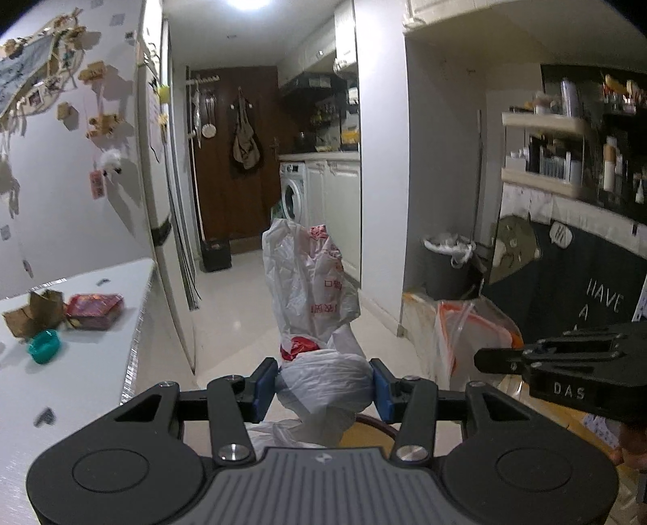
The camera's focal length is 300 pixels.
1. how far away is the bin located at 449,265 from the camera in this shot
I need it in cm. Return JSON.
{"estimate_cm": 122.6}
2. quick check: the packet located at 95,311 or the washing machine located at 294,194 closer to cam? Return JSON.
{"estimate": "packet"}
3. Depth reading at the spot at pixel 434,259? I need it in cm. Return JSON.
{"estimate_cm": 126.7}
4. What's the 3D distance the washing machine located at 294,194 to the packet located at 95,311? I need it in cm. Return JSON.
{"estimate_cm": 244.0}
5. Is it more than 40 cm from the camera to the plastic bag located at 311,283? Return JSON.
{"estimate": false}
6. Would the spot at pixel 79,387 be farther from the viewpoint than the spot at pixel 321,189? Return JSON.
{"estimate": false}
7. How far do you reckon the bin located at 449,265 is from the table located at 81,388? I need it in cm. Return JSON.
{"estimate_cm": 129.8}
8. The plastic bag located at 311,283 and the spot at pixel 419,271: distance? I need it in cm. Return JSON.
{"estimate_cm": 133.4}
